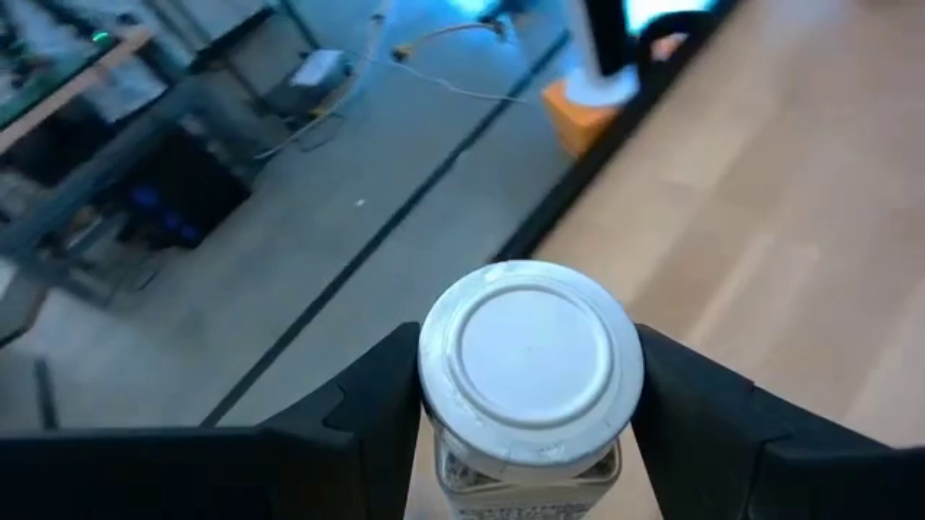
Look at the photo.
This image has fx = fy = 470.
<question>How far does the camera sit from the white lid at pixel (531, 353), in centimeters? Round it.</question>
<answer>About 9 centimeters from the camera.</answer>
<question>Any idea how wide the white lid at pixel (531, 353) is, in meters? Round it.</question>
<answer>I'd put it at 0.04 meters.</answer>
